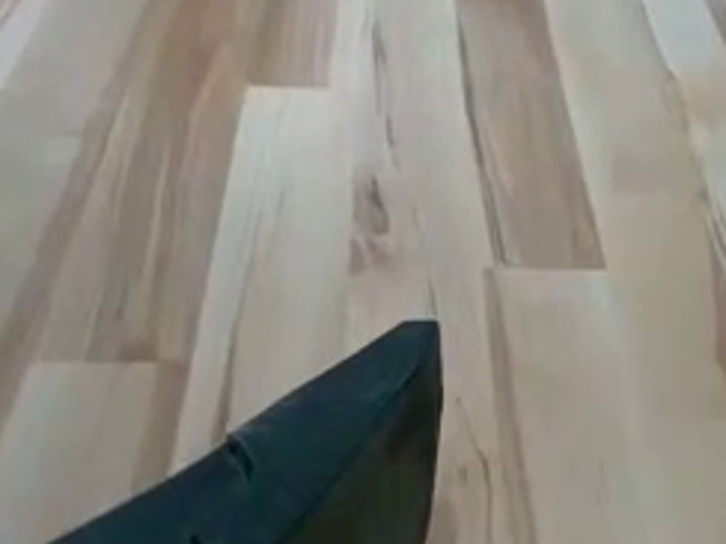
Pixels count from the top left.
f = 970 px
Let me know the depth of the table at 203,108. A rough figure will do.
39 cm
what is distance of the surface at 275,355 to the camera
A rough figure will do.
30 cm
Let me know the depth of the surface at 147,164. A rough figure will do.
37 cm
